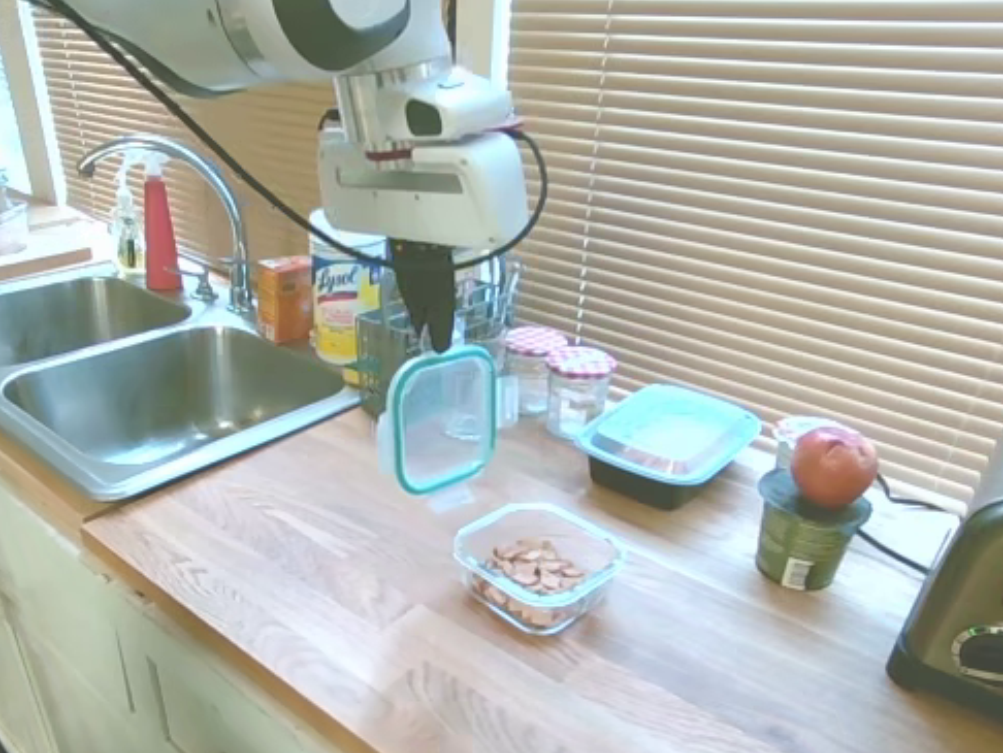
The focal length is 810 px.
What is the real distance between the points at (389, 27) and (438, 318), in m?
0.229
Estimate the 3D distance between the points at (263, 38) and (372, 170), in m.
0.167
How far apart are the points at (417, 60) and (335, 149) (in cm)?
12.0
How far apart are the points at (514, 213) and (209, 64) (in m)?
0.222
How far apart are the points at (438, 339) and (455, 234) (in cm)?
10.9
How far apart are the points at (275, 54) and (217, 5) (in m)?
0.044
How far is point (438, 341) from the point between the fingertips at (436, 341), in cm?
1.4
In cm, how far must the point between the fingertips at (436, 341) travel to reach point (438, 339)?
1.5
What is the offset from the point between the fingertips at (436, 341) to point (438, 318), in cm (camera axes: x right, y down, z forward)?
0.1, -1.4, -2.7
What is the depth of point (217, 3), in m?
0.473
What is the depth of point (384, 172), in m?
0.617
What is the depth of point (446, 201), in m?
0.579
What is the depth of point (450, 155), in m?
0.544
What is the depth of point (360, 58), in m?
0.496
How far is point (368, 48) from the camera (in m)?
0.492
